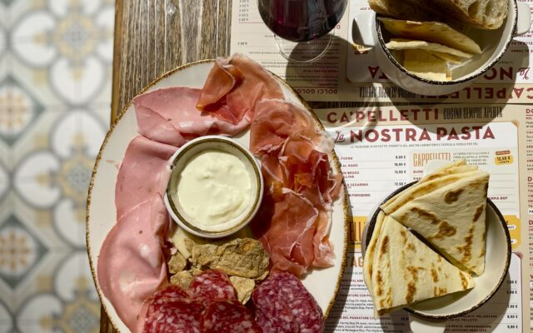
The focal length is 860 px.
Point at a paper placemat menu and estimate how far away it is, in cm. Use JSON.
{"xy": [404, 161], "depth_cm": 80.5}
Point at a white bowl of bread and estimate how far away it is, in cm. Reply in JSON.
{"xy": [436, 246], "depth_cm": 74.5}
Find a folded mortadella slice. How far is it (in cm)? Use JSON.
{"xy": [178, 116], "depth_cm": 79.7}
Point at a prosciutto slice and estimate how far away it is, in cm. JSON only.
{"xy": [301, 180], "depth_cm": 77.9}
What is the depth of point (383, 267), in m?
0.714
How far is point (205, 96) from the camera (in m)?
0.789
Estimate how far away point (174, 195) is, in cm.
76.8
